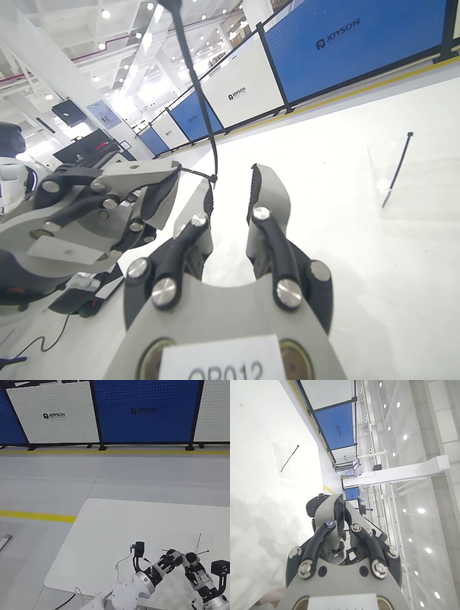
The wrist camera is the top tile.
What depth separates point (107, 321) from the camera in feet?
4.468

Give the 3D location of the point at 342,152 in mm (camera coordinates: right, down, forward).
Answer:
(194, -50, 300)

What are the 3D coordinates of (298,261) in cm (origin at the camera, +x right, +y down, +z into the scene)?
(2.6, 3.7, 7.1)

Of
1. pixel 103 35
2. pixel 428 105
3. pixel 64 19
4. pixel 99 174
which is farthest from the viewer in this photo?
pixel 103 35

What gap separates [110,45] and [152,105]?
61.45 inches

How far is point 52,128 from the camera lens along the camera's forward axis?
3103 mm

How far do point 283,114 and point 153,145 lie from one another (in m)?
3.335

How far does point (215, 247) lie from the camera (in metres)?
0.287

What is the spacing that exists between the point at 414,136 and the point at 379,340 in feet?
0.913

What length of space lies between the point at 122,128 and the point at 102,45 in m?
2.350

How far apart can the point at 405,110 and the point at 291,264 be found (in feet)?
1.344

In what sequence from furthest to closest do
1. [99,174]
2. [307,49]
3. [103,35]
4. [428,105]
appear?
[103,35] > [307,49] > [428,105] > [99,174]

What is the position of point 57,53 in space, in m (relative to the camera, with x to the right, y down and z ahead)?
(-2.943, -2.032, 2.548)

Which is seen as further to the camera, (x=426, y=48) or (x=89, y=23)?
(x=89, y=23)

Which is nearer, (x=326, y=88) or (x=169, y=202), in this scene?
(x=169, y=202)

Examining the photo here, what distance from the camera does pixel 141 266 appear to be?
6.6cm

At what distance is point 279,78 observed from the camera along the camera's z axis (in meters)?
1.748

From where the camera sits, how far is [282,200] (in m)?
0.093

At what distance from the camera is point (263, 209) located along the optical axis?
0.282 ft

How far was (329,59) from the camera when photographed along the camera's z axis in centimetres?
142.9

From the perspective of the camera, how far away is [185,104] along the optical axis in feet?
8.988

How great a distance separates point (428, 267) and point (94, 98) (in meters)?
4.285

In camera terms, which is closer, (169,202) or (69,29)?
(169,202)
